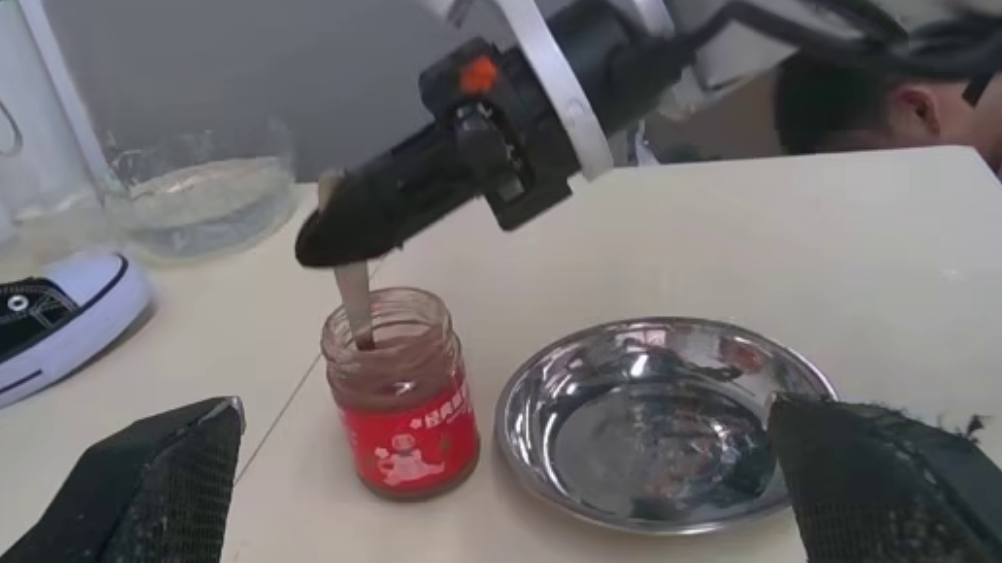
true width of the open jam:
5.3 cm
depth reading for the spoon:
31.5 cm
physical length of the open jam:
9.1 cm
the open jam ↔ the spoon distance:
4.3 cm
